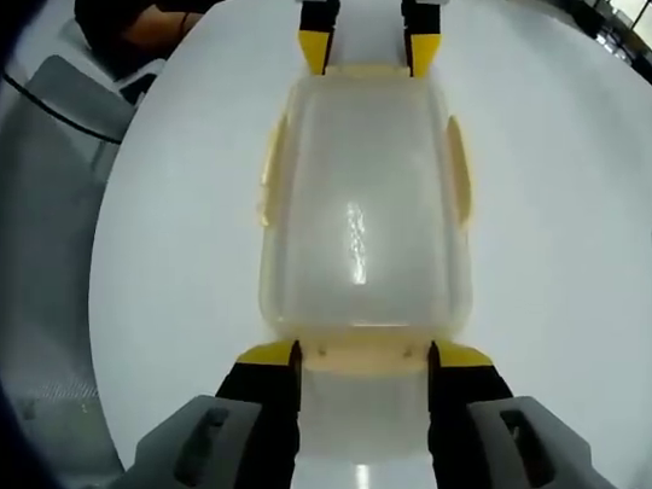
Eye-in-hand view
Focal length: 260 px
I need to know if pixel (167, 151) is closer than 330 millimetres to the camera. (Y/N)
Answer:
Y
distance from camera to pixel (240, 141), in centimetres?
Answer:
16.4
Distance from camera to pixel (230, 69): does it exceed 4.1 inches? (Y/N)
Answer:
Y
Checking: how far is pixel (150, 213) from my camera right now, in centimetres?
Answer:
16.3
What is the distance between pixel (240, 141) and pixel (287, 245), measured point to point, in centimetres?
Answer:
8.7
